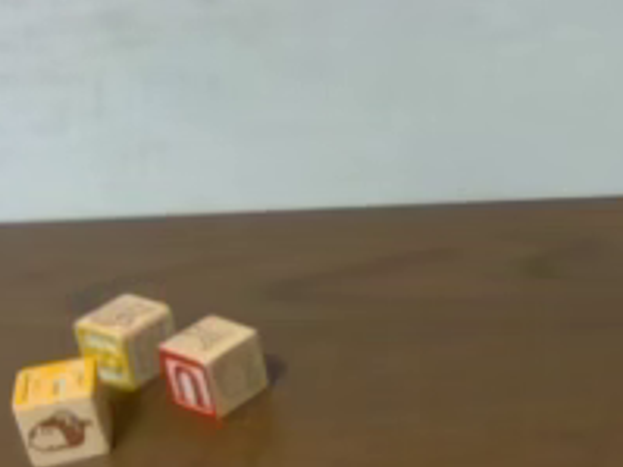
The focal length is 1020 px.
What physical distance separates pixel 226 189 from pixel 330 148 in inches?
2.66

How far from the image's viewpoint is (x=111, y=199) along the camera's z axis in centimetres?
64.5

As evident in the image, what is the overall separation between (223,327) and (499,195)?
8.58 inches

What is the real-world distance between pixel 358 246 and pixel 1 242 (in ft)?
0.69

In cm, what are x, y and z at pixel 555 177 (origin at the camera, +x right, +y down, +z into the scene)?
(14.1, -3.4, 58.1)

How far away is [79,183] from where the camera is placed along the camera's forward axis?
645 mm

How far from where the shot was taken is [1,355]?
0.52 meters

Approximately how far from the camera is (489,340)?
1.533ft

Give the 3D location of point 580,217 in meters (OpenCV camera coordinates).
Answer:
(0.153, -0.010, 0.570)

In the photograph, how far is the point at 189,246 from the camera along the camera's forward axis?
60.5cm

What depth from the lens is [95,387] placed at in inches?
16.71

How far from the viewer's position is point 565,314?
1.567 ft

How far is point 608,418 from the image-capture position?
396 mm

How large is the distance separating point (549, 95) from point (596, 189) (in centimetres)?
6.3

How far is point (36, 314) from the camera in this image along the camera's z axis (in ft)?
1.82

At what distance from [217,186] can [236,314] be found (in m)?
0.12

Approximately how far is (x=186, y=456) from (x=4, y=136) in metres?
0.29

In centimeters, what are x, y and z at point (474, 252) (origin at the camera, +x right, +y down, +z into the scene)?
(8.9, 1.0, 55.0)
